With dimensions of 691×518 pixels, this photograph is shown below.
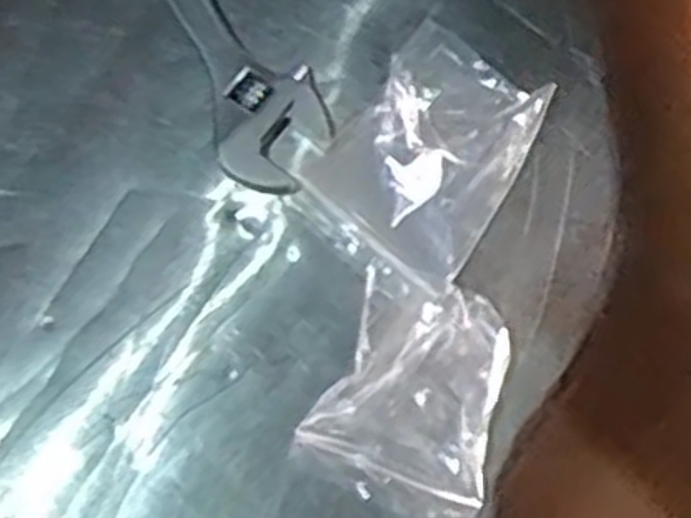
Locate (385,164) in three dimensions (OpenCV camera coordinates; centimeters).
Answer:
(1.7, -4.1, 45.5)

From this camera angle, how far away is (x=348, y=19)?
480 mm

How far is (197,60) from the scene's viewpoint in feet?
1.55

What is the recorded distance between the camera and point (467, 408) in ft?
1.47

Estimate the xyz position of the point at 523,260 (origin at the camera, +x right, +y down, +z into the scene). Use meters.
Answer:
(0.076, 0.000, 0.460)

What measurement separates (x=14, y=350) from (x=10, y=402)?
0.83 inches

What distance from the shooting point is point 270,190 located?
45.7cm

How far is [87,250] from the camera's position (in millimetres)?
453

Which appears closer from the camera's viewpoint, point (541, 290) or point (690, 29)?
point (690, 29)

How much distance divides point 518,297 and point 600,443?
0.20 meters

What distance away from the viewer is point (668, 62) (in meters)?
0.26

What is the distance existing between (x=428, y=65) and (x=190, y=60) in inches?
4.19

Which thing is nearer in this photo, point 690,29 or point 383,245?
point 690,29

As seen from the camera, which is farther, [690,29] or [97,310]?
[97,310]

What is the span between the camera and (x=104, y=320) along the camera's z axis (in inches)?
17.72

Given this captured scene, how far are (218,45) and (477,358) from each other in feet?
0.59

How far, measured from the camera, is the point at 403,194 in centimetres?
45.5

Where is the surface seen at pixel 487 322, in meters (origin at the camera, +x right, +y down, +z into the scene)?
(0.058, 0.026, 0.443)

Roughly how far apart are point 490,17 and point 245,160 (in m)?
0.14

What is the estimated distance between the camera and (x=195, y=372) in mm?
444

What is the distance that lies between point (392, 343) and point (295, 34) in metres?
0.15
